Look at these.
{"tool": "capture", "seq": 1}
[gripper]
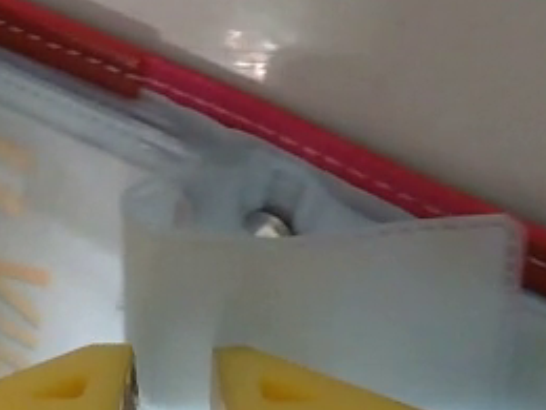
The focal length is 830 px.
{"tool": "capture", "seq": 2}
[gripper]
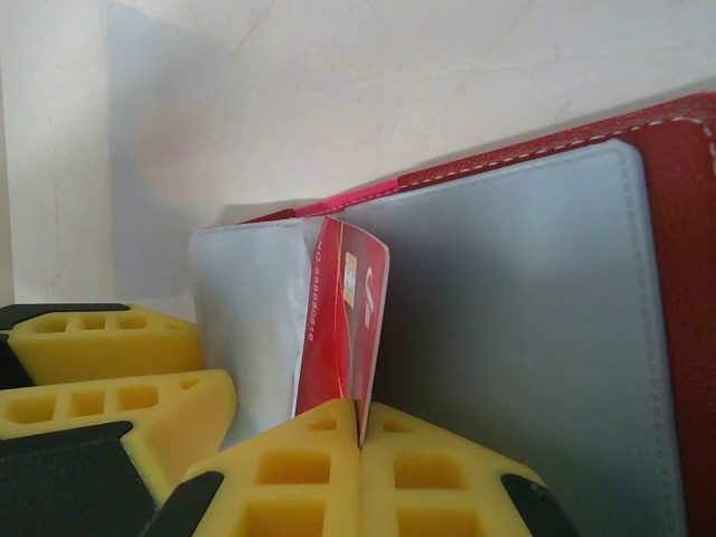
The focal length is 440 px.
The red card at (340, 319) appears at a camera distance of 103 mm.
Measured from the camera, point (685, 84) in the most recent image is 66 mm away.
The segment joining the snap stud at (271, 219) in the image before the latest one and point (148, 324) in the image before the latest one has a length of 22 mm.
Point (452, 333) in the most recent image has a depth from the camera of 93 mm.
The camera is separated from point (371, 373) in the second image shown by 78 mm.
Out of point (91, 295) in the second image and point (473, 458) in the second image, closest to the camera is point (473, 458) in the second image.
